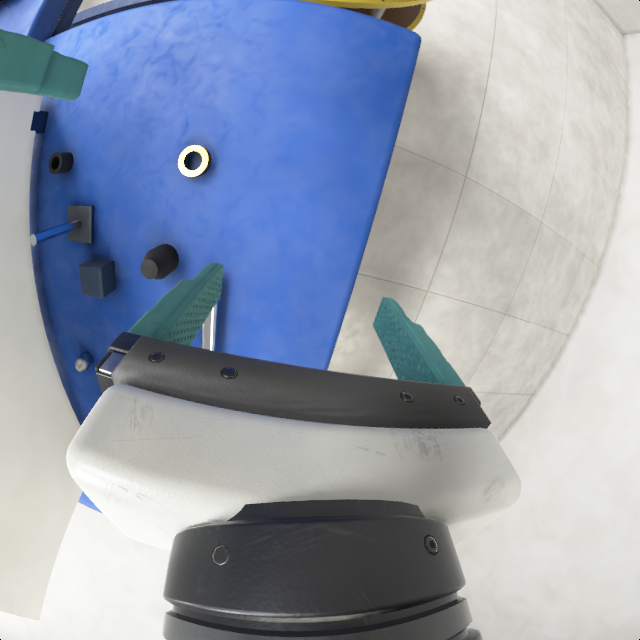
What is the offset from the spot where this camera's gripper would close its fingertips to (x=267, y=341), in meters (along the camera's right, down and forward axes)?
(-0.069, 0.050, 0.231)

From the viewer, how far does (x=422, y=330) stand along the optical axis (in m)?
0.151

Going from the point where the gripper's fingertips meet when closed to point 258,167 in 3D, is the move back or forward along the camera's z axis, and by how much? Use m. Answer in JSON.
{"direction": "forward", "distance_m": 0.114}

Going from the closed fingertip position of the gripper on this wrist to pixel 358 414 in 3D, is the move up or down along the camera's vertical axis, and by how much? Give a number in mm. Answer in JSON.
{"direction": "down", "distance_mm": 40}

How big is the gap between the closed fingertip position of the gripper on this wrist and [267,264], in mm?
194

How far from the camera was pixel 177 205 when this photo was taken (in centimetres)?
31.0

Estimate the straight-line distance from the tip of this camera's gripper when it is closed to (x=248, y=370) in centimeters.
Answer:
11.9

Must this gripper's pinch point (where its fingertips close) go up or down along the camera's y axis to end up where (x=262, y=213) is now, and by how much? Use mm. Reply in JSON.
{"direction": "up", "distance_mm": 121}

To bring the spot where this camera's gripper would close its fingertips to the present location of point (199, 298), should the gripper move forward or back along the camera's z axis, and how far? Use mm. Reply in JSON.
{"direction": "back", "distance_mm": 56}

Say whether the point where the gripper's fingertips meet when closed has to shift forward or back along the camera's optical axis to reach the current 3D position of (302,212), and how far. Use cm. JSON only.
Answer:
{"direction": "forward", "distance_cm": 14.6}

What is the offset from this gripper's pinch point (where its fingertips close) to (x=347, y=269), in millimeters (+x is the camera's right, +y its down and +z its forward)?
(50, -53, 187)

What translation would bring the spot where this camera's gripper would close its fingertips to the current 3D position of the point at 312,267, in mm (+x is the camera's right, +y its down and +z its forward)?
(2, -55, 182)

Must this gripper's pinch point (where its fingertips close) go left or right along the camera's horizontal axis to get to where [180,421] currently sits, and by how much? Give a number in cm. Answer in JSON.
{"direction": "left", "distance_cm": 1.6}

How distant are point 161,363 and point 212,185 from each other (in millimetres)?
320

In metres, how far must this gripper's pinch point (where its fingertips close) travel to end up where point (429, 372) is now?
0.101

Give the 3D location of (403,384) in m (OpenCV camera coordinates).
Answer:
(0.026, 0.020, 0.080)

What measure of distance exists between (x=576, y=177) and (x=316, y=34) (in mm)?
1829

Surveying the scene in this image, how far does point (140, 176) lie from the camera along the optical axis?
282 mm

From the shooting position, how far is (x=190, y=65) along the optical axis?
217 mm

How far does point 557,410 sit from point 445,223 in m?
1.788
